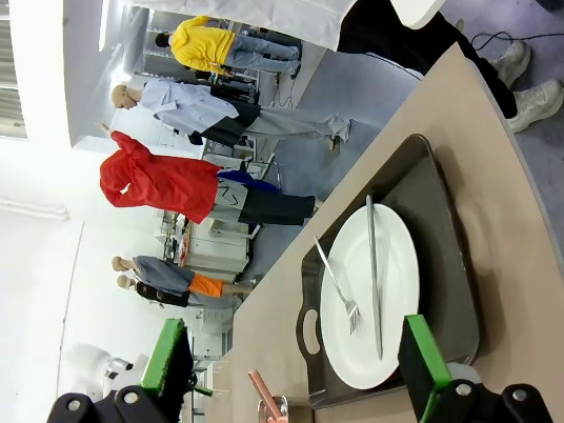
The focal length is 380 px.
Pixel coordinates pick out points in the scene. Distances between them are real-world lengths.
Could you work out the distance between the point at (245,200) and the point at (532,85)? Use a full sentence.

The point at (532,85) lies at a distance from the point at (245,200) of about 1.8 meters.

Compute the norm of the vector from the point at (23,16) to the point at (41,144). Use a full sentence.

The distance separating the point at (23,16) and the point at (41,144) is roughly 2.3 meters.

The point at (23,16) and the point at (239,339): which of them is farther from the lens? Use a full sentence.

Seen from the camera, of the point at (23,16) and the point at (239,339) the further one is the point at (23,16).

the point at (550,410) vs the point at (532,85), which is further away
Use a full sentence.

In terms of distance to the camera, between the point at (550,410) and the point at (532,85) the larger belongs to the point at (532,85).

